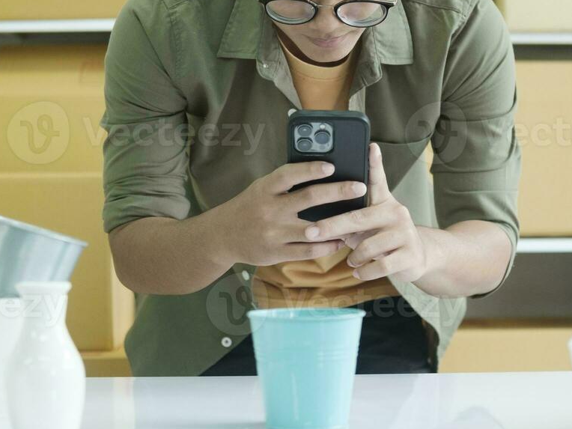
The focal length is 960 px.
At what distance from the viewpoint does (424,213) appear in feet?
4.55

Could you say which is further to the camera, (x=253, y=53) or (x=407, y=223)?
(x=253, y=53)

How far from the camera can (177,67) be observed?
123cm

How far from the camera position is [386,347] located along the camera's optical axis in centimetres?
131

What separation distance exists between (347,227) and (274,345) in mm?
222

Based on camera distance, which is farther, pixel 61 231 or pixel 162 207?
pixel 61 231

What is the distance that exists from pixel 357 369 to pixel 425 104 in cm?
36

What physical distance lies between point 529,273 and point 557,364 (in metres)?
0.42

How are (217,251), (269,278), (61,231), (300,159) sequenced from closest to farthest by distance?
(300,159), (217,251), (269,278), (61,231)

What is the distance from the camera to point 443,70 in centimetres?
124

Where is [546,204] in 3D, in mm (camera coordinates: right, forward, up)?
(555, 2048, 21)

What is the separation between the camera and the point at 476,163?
4.17 ft

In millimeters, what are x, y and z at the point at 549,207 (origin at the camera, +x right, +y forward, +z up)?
(562, 2050, 16)

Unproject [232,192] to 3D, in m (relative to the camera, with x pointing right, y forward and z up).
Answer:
(-0.07, 1.32, 0.03)

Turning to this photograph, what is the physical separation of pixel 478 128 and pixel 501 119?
0.03 meters

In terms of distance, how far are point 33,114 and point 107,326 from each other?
477 mm

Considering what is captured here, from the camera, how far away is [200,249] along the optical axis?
43.7 inches

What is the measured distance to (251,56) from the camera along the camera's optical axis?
48.1 inches

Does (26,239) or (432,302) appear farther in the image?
(432,302)

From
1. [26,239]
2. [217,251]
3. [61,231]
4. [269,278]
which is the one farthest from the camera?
[61,231]

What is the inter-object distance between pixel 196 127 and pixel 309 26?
0.97ft

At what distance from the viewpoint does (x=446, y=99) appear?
1280 mm

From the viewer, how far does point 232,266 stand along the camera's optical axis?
4.16 feet
